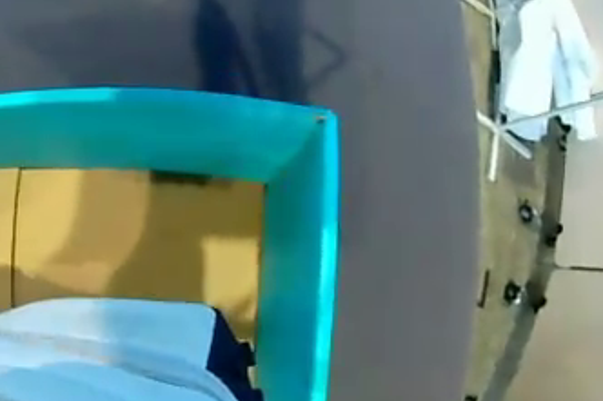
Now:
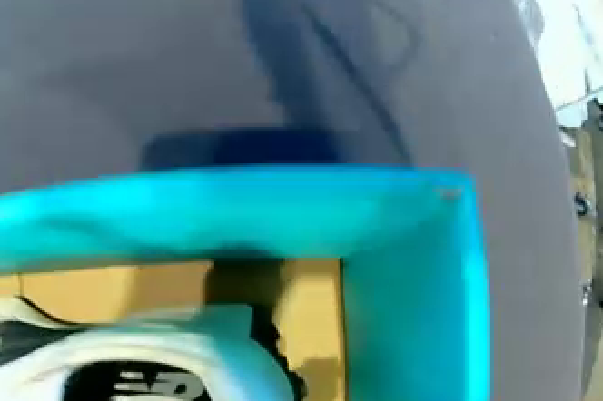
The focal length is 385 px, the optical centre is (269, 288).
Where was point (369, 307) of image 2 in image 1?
[278, 212]
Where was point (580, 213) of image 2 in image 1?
[524, 218]
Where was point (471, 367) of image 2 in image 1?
[323, 221]
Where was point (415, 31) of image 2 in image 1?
[361, 26]
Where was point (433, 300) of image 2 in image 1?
[308, 188]
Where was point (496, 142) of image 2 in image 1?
[413, 120]
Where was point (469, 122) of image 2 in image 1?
[391, 101]
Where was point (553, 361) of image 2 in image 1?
[444, 304]
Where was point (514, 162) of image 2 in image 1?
[426, 137]
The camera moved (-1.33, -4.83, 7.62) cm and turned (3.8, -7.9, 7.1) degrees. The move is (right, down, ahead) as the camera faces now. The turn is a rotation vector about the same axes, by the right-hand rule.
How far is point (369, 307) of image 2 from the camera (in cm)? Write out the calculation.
Same point in image 1: (278, 212)
Lens distortion: small
With the camera's turn undone = (278, 212) rotated by (-3.8, 7.9, -7.1) degrees = (323, 234)
Disparity in y = 234 - 307 = -73 px
Pixels from centre = 234 - 288 = -54 px
Depth = (focal length · move down - pixels from centre · move ahead) / disparity = (385 · (-4.83) - (-54) · 7.62) / (-73) = (-1859.55 - (-411.48)) / (-73) = -1448.07 / (-73) = 19.8 cm
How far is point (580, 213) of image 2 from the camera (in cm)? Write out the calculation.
Same point in image 1: (524, 218)
Lens distortion: too large to triangulate
Depth ≈ 110.3 cm
